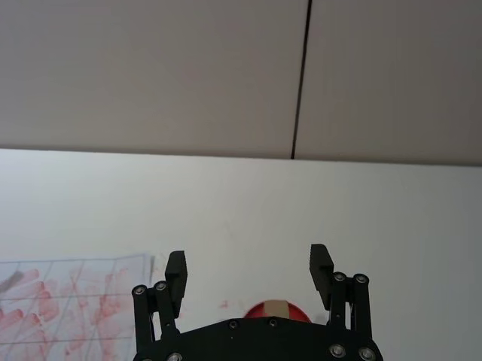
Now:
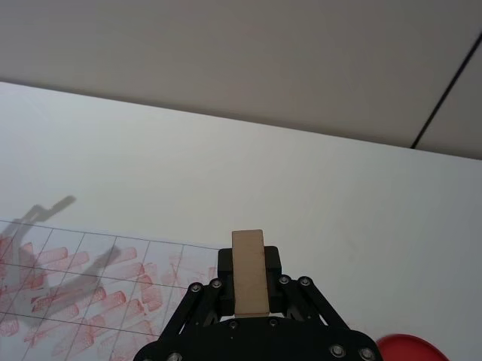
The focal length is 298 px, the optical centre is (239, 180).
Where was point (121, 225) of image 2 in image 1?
[26, 252]
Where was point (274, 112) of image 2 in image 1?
[171, 143]
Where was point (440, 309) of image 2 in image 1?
[301, 278]
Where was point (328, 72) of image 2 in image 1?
[201, 105]
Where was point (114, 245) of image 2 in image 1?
[17, 270]
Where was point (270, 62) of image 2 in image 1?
[155, 102]
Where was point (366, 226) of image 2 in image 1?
[244, 223]
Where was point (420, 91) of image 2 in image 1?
[273, 112]
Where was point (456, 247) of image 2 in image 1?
[315, 229]
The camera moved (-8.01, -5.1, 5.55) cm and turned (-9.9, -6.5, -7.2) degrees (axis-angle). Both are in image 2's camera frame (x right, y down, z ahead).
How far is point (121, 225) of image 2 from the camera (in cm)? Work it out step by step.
Same point in image 1: (26, 252)
Lens distortion: small
With the camera's turn undone = (26, 252) rotated by (9.9, 6.5, 7.2) degrees = (73, 174)
Shift in y = 174 − 225 = -51 px
Pixels from centre = 174 − 180 = -6 px
Depth = (focal length × move down − pixels from centre × move ahead) / shift = (298 × (-5.1) − (-6) × 5.55) / (-51) = (-1519.8 − (-33.3)) / (-51) = -1486.5 / (-51) = 29.1 cm
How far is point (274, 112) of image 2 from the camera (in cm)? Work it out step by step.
Same point in image 1: (171, 143)
Lens distortion: small
With the camera's turn undone = (171, 143) rotated by (9.9, 6.5, 7.2) degrees = (212, 84)
Shift in x = 212 − 274 = -62 px
Pixels from centre = 212 − 239 = -27 px
Depth = (focal length × move right − pixels from centre × move ahead) / shift = (298 × (-8.01) − (-27) × 5.55) / (-62) = (-2386.98 − (-149.85)) / (-62) = -2237.13 / (-62) = 36.1 cm
